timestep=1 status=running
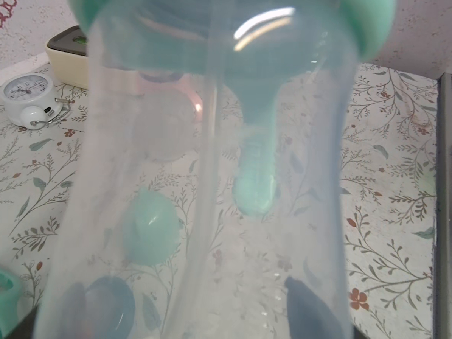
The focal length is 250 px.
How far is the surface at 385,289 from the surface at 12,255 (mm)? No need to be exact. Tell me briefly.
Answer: Best guess: 380mm.
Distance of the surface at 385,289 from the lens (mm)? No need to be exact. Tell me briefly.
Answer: Looks like 280mm.
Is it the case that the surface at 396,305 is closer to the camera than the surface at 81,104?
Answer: yes
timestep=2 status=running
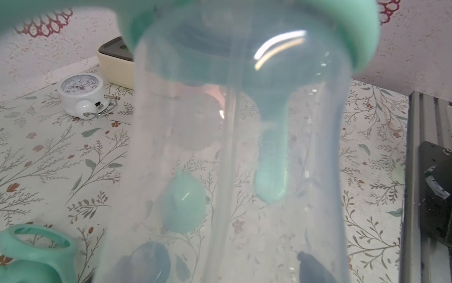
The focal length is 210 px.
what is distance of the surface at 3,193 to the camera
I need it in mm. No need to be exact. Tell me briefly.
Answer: 284mm, roughly.
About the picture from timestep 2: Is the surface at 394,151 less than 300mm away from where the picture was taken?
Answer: no
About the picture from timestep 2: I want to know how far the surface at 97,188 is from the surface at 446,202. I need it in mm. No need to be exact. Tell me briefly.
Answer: Looks like 508mm.
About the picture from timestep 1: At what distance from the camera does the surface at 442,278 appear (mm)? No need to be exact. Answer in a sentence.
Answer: The camera is 294mm from the surface at 442,278.
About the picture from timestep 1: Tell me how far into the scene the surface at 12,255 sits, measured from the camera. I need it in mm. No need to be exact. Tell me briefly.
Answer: Somewhere near 251mm.
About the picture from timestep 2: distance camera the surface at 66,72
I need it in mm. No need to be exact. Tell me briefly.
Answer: About 514mm from the camera.
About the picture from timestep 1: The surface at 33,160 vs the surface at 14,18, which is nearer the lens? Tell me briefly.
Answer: the surface at 33,160
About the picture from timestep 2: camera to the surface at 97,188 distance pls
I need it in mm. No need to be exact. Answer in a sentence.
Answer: Its depth is about 301mm.
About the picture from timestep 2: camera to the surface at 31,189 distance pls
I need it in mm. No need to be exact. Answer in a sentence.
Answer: That's 291mm.
